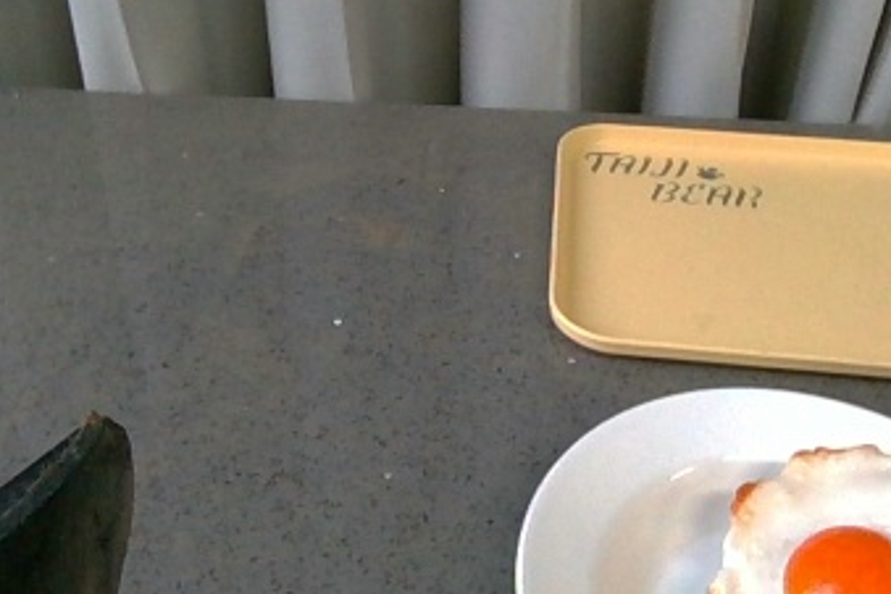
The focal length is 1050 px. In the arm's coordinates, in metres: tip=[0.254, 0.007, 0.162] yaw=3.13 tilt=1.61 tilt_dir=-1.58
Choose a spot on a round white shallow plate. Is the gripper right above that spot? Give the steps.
Round white shallow plate: pixel (618, 555)
Where the gripper would land: below the image
Offset right in the image ≈ 0.059 m
Offset up in the image ≈ 0.202 m
Image right, in the arm's axes = (cos(yaw), sin(yaw)) = (cos(3.13), sin(3.13)) = (-1.000, 0.012)
Image up, in the arm's axes = (-sin(yaw), cos(yaw)) = (-0.012, -1.000)
Move = offset right * image right + offset up * image up = 0.059 * (-1.000, 0.012) + 0.202 * (-0.012, -1.000) = (-0.061, -0.201) m
New position = tip + move = (0.254, 0.007) + (-0.061, -0.201) = (0.193, -0.194) m
Distance to move = sqrt((-0.061)^2 + (-0.201)^2) = 0.210 m
Lined up (within 0.02 m)? 0.210 >= 0.02, so no
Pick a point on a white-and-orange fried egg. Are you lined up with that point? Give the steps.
White-and-orange fried egg: pixel (852, 587)
Where the gripper would land: below the image
Offset right in the image ≈ 0.124 m
Offset up in the image ≈ 0.161 m
Image right, in the arm's axes = (cos(yaw), sin(yaw)) = (cos(3.13), sin(3.13)) = (-1.000, 0.012)
Image up, in the arm's axes = (-sin(yaw), cos(yaw)) = (-0.012, -1.000)
Move = offset right * image right + offset up * image up = 0.124 * (-1.000, 0.012) + 0.161 * (-0.012, -1.000) = (-0.126, -0.160) m
New position = tip + move = (0.254, 0.007) + (-0.126, -0.160) = (0.128, -0.153) m
Distance to move = sqrt((-0.126)^2 + (-0.160)^2) = 0.204 m
Lined up (within 0.02 m)? 0.204 >= 0.02, so no
